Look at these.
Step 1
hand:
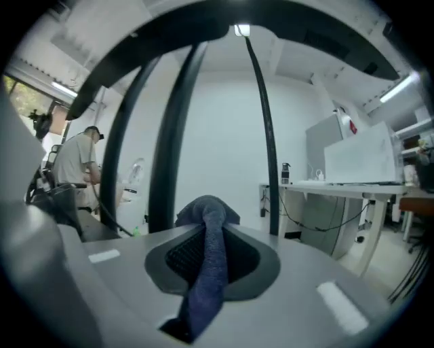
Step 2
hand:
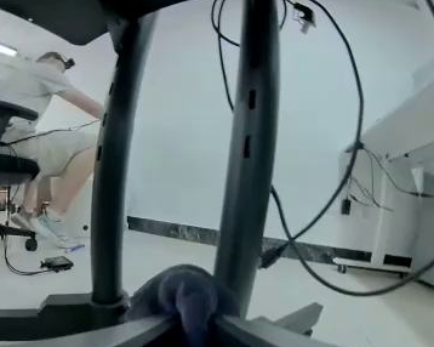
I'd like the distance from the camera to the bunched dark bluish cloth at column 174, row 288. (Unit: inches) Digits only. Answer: 3.4
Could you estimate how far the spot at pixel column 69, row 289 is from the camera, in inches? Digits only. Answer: 13.1
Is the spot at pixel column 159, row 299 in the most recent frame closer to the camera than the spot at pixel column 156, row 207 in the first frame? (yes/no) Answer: yes
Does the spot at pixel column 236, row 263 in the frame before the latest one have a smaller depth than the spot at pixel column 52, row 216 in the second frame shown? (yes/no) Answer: yes
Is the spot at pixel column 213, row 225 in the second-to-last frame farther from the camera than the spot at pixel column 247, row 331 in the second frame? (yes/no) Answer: yes
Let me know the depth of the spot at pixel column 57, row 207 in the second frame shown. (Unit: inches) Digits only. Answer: 25.8
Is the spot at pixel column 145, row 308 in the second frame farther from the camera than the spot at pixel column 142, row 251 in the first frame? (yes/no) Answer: yes
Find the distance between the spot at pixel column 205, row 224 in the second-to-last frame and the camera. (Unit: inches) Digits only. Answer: 3.8
